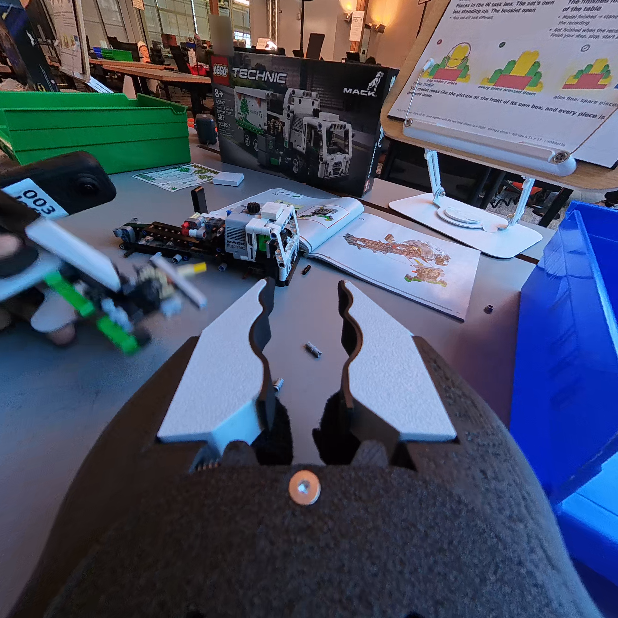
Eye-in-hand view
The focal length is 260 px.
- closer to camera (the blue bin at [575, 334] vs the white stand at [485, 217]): the blue bin
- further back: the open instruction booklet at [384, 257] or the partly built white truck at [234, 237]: the open instruction booklet
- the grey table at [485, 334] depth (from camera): 10.1 inches
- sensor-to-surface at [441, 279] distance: 12.5 inches
